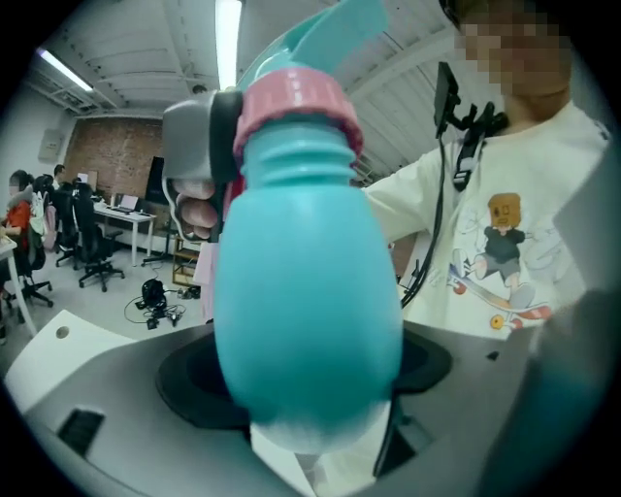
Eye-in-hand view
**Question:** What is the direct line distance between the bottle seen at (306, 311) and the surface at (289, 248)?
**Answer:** Around 0.8in.

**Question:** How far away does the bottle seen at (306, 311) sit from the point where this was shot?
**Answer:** Around 1.8in.

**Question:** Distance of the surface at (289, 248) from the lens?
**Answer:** Around 1.9in.

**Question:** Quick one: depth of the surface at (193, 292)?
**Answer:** Around 63.4in.

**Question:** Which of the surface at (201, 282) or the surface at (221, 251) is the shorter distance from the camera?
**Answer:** The surface at (221, 251).

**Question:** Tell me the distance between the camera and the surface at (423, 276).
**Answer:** Around 7.3in.

